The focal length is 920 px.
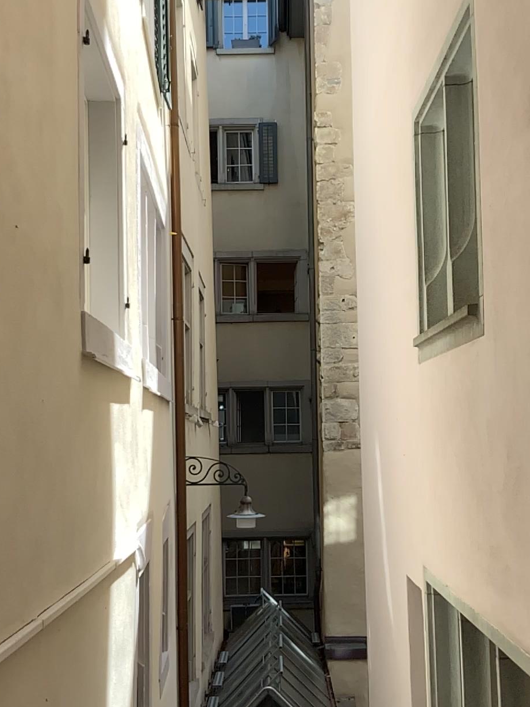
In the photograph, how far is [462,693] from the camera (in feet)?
13.2

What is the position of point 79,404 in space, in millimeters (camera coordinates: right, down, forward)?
(-739, 203, 3664)

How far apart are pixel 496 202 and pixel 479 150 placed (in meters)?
0.36

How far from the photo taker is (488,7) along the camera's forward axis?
11.1ft

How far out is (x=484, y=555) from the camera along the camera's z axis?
3691mm

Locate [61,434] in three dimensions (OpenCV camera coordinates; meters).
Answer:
(-0.72, 0.29, 3.26)

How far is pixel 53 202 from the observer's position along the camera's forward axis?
10.2ft

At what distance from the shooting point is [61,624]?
3.19 m

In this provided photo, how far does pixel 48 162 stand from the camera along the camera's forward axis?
305 centimetres

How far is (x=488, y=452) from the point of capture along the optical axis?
11.9 feet

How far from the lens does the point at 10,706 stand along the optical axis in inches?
99.7

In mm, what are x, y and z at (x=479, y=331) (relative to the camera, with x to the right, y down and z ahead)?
(884, -91, 3762)

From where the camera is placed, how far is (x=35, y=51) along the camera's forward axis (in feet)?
9.57
